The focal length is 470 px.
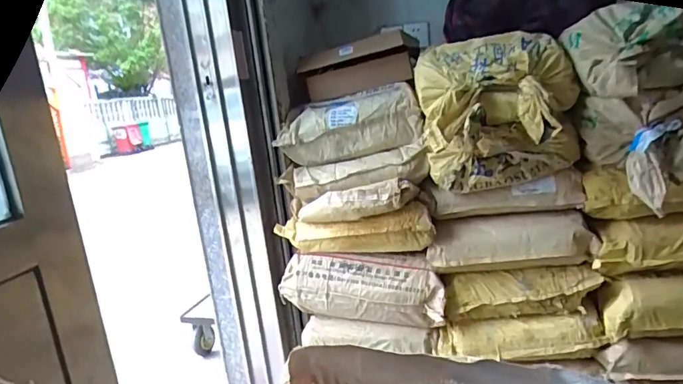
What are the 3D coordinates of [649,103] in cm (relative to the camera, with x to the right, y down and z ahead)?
(66.7, -19.2, 101.6)

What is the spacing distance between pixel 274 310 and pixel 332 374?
33.25 inches

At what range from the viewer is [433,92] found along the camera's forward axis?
3.833ft

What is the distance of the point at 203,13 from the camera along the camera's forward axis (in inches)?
48.18

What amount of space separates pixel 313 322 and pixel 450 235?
49.5cm

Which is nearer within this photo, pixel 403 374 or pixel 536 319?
pixel 403 374

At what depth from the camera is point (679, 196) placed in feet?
3.408

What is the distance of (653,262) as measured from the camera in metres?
1.099

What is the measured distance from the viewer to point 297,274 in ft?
4.312

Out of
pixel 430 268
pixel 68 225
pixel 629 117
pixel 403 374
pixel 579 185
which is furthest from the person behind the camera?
pixel 430 268

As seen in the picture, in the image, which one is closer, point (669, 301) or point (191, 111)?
point (669, 301)

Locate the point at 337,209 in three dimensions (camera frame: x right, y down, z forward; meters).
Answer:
(-0.010, 0.045, 1.229)

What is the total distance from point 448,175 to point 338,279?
0.412 m

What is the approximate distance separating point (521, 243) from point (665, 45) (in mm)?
525

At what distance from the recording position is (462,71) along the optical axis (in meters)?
1.158

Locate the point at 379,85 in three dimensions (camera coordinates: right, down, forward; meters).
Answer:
(0.103, -0.286, 1.268)

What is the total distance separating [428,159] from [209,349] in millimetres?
1338

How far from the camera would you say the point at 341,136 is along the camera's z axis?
126.4 cm

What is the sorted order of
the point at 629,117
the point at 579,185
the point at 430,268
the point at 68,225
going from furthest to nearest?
the point at 430,268 > the point at 579,185 > the point at 629,117 > the point at 68,225

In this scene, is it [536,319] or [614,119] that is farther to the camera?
[536,319]

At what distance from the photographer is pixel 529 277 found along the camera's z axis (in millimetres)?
1220

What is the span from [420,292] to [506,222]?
0.291 metres

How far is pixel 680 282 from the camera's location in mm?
1097
